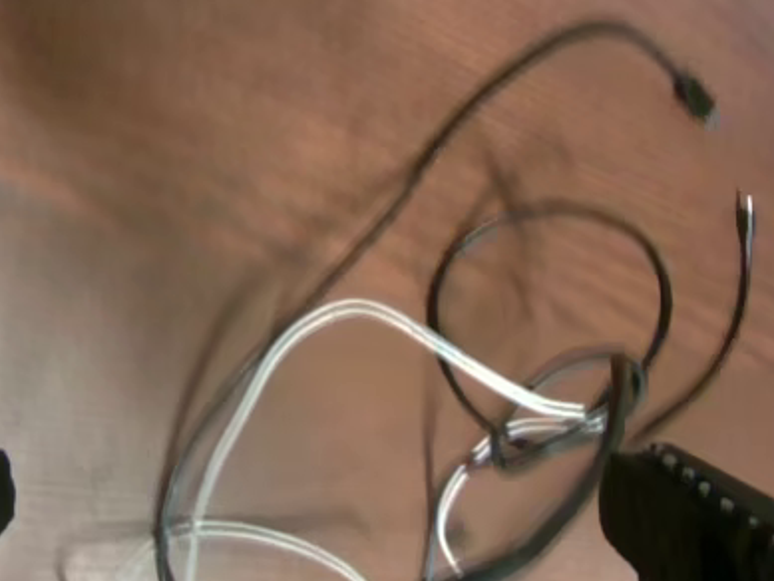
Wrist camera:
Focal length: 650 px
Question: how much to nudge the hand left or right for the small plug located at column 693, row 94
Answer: Right 235 millimeters.

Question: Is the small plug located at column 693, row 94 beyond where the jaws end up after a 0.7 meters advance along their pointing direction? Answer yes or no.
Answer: No.

